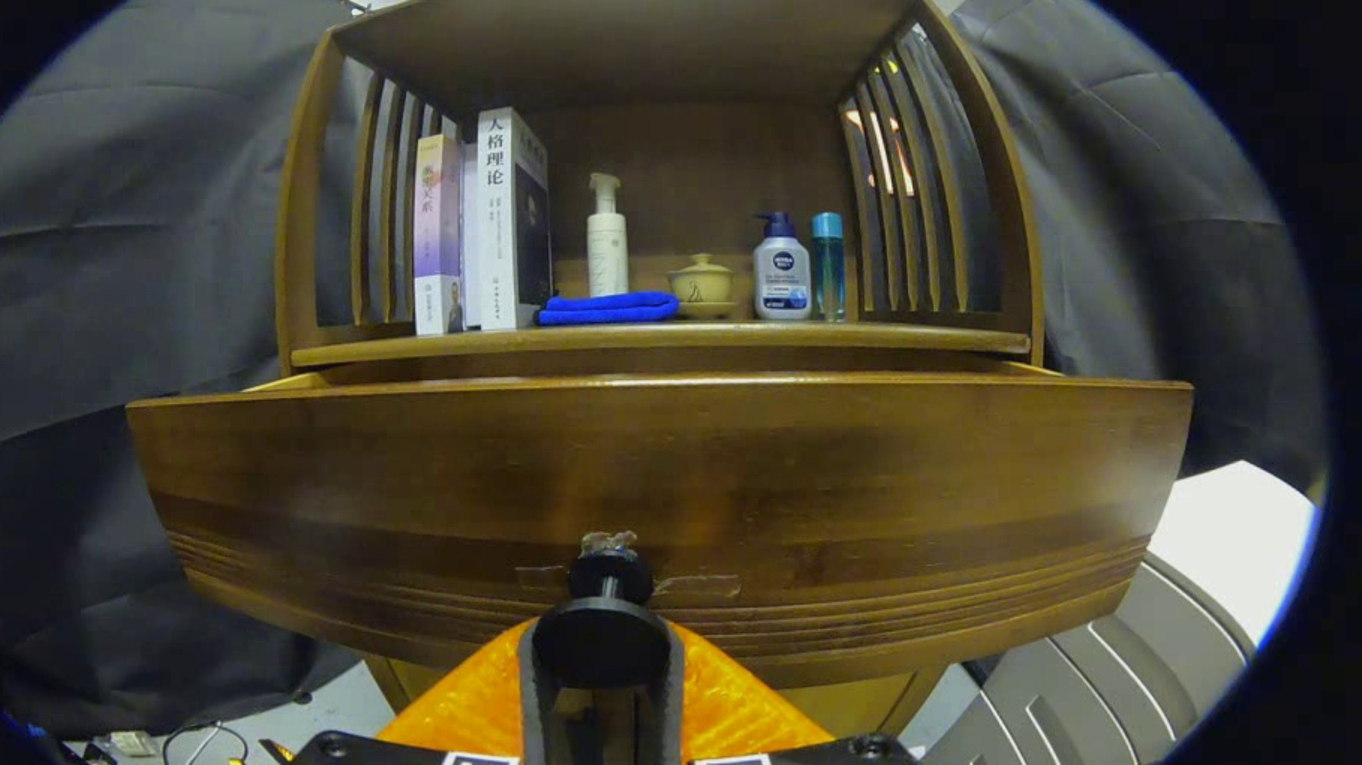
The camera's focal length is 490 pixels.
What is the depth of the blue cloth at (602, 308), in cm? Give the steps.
Real span ≈ 13.0 cm
Edge pixels: (539, 311), (677, 305)
Span in the image = √((677 − 539)² + (311 − 305)²) = 138 px
Distance = focal length × real span / span in the image = 490 × 13.0 / 138 = 46.2 cm
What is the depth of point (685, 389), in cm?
13.6
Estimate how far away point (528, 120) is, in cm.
54.1
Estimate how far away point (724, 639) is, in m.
0.163
